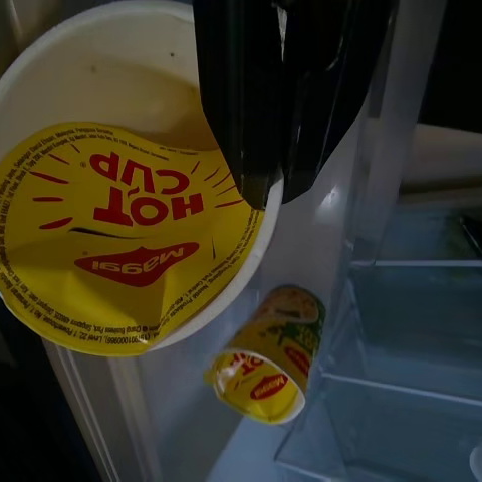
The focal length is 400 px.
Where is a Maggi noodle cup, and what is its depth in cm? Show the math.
Pixel: (258, 376)
Edge pixels: (238, 409), (323, 306)
Apparent size = sqrt((323 - 238)**2 + (409 - 306)**2) = 134 px
Physical size ~ 12.1 cm
Depth = focal length * physical size / apparent size = 400 * 12.1 / 134 = 36.1 cm
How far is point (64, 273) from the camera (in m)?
0.109
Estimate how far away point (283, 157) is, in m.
0.082
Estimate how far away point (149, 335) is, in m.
0.100
